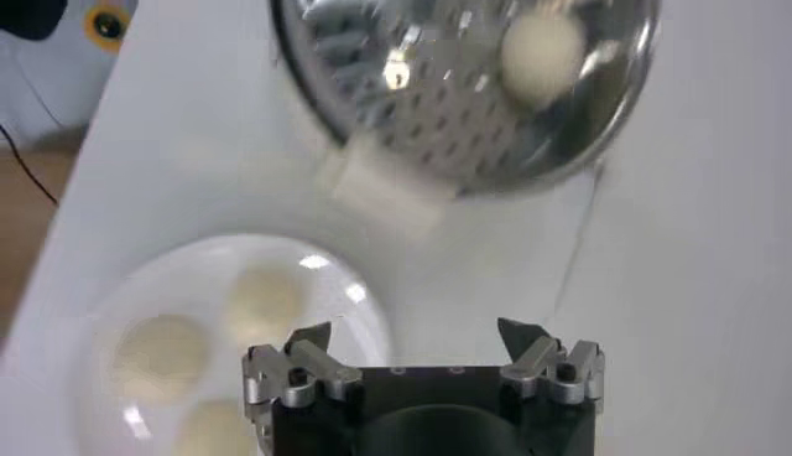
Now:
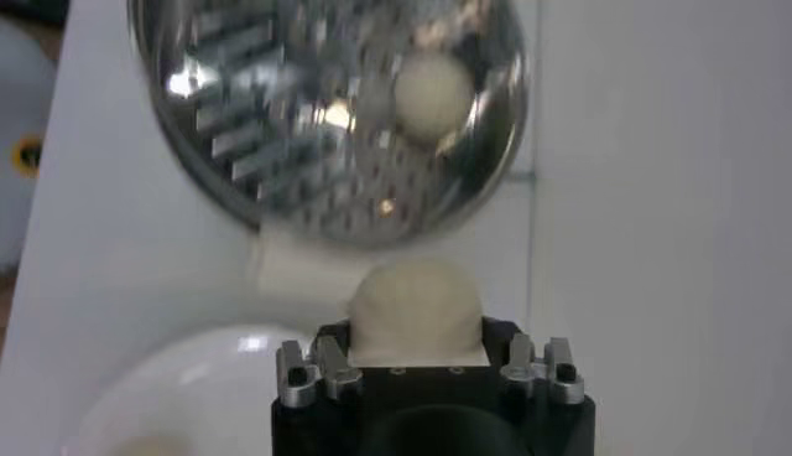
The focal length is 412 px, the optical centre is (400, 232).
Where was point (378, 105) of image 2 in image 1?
[484, 47]
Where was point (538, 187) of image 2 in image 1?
[603, 184]
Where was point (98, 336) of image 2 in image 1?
[148, 210]
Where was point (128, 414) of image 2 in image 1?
[161, 292]
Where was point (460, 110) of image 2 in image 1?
[571, 73]
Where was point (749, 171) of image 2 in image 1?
out of view
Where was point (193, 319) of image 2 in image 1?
[240, 219]
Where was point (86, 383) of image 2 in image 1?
[128, 252]
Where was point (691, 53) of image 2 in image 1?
out of view
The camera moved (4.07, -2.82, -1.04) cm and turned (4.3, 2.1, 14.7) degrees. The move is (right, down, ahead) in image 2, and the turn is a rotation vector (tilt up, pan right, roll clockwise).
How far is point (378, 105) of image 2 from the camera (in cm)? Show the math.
In image 1: (484, 47)
Lens distortion: small
With the camera's turn undone = (484, 47) rotated by (-4.3, -2.1, -14.7) degrees = (422, 71)
Parallax in x = 422 - 378 = 44 px
Pixels from centre = 422 - 400 = 22 px
Depth = (focal length · move right - pixels from centre · move ahead) / parallax = (412 · 4.07 - 22 · (-1.04)) / 44 = (1676.84 - (-22.88)) / 44 = 1699.72 / 44 = 38.6 cm
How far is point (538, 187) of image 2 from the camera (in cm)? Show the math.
In image 1: (603, 184)
Lens distortion: small
With the camera's turn undone = (603, 184) rotated by (-4.3, -2.1, -14.7) degrees = (568, 169)
Parallax in x = 568 - 538 = 30 px
Pixels from centre = 568 - 400 = 168 px
Depth = (focal length · move right - pixels from centre · move ahead) / parallax = (412 · 4.07 - 168 · (-1.04)) / 30 = (1676.84 - (-174.72)) / 30 = 1851.56 / 30 = 61.7 cm
